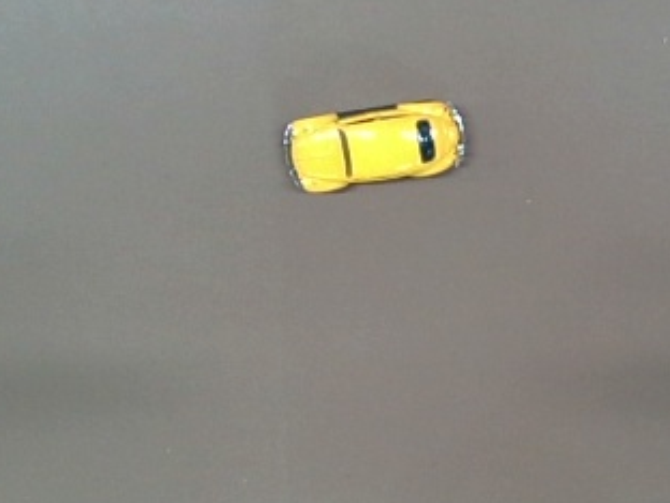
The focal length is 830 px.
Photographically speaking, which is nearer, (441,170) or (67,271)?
(441,170)

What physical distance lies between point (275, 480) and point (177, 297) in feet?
0.489

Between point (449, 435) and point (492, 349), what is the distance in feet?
0.232

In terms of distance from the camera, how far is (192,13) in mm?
543

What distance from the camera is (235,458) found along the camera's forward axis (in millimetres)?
607

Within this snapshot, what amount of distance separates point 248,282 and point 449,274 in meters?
0.137

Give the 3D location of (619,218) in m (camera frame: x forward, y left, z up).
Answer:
(0.532, -0.188, 0.022)

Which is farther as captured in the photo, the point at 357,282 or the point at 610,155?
the point at 357,282

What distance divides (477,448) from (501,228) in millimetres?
159

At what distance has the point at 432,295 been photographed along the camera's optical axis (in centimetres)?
56.1

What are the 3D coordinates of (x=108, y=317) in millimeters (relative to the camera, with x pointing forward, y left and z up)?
(595, 153, -45)

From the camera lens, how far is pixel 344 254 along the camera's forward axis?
56.4cm

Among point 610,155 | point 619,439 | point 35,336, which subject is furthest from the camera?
point 35,336

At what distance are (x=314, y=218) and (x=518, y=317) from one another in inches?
6.01

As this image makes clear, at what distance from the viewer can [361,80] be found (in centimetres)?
53.7

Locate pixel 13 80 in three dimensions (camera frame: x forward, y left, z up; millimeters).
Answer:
(568, 202, 109)

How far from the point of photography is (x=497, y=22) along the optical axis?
1.698ft

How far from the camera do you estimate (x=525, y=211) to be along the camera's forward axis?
21.27 inches

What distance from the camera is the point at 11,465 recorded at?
63.1cm

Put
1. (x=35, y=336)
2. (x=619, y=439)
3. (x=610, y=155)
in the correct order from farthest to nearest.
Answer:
(x=35, y=336) > (x=619, y=439) > (x=610, y=155)

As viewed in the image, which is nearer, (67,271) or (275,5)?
(275,5)

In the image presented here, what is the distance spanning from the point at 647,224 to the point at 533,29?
14.8cm

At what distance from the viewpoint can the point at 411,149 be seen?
20.00 inches
